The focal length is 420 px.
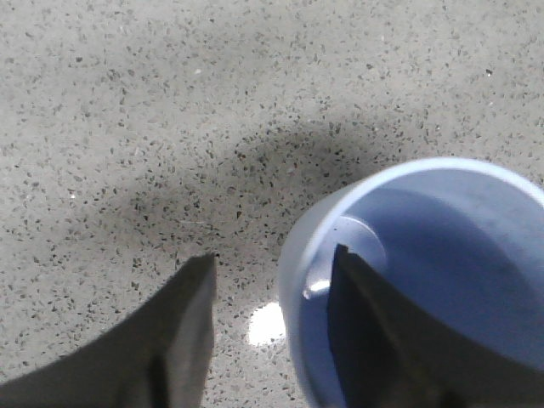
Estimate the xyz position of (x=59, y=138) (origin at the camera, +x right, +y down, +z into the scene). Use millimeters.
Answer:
(-99, -22, 195)

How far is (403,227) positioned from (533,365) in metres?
0.073

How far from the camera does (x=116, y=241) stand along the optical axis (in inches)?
7.63

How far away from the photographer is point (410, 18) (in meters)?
0.217

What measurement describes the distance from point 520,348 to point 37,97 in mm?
215

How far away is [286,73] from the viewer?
0.208 metres

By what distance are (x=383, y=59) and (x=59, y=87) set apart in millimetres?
158

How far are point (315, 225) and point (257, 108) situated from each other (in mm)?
116

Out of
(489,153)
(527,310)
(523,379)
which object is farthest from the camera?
(489,153)

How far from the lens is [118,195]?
0.195m

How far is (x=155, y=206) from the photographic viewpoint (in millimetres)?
197

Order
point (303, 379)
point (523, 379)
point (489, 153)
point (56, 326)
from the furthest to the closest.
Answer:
point (489, 153)
point (56, 326)
point (303, 379)
point (523, 379)

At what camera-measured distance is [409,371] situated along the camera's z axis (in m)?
0.069

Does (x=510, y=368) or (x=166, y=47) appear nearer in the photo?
(x=510, y=368)

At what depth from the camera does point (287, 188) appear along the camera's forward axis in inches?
8.04

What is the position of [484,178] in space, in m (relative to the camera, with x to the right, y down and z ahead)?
(0.054, -0.002, 0.108)

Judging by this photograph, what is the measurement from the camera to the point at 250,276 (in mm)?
199

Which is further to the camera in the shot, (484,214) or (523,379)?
(484,214)

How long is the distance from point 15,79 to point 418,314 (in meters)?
0.199

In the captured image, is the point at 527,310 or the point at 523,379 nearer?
the point at 523,379

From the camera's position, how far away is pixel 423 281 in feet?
0.580

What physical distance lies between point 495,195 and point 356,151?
9.8 cm

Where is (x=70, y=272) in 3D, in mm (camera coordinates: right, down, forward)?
(-92, 40, 191)
